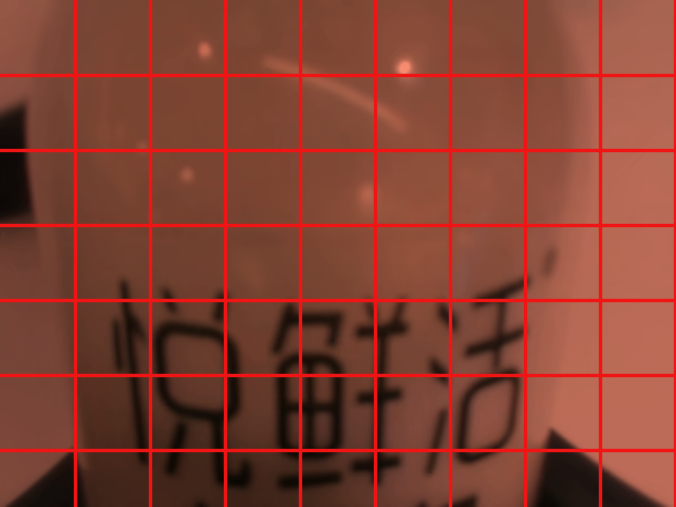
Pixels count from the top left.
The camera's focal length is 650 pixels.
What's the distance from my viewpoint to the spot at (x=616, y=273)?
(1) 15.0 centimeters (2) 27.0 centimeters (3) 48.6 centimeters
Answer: (2)
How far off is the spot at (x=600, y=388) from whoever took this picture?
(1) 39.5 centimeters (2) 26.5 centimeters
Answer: (2)
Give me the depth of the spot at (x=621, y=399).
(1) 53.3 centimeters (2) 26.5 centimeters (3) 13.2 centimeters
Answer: (2)
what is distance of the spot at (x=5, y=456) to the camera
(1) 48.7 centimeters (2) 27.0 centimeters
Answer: (2)
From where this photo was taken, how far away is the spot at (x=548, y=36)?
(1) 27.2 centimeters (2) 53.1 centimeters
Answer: (1)
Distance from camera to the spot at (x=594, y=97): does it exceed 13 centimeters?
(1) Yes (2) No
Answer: (1)
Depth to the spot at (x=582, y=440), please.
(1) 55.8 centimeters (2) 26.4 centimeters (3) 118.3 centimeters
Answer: (2)
